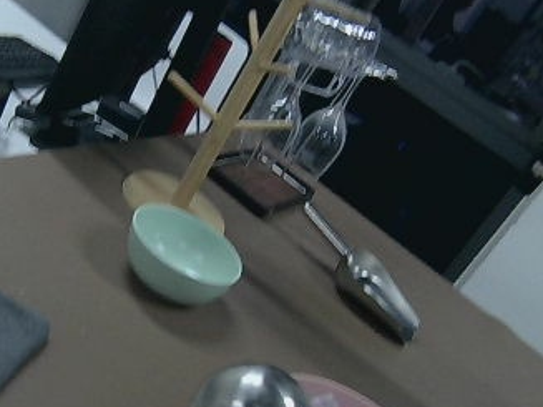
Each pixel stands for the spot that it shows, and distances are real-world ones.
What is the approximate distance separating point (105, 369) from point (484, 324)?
2.587 ft

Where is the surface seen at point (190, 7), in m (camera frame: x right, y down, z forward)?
(-0.136, -0.323, 1.308)

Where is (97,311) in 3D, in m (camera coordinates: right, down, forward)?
(-0.171, 0.105, 0.741)

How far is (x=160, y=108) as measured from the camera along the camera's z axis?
4.013ft

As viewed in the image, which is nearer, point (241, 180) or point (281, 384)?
point (281, 384)

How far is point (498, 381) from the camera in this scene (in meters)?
1.132

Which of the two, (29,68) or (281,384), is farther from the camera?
(29,68)

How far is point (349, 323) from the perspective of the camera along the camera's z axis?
1025 mm

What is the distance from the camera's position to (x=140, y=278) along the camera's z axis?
81.5 centimetres

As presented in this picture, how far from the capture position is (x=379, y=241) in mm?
1360

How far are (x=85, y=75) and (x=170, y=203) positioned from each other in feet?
0.666

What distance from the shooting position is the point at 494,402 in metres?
1.060

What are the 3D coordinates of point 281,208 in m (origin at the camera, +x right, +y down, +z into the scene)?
(0.015, 0.008, 1.231)

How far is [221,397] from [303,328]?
0.814m

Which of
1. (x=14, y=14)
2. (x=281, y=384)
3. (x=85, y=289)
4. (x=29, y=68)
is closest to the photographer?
(x=281, y=384)

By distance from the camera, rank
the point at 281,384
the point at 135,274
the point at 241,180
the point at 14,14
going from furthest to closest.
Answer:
the point at 14,14
the point at 241,180
the point at 135,274
the point at 281,384

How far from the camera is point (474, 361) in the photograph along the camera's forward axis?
1141 mm

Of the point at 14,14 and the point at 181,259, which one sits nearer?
the point at 181,259

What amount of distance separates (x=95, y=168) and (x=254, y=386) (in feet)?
2.931

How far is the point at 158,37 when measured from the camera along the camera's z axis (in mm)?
1273

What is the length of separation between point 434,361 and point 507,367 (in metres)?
0.188

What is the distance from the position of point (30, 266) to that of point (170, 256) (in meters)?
0.185

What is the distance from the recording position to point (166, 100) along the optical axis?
1218 mm
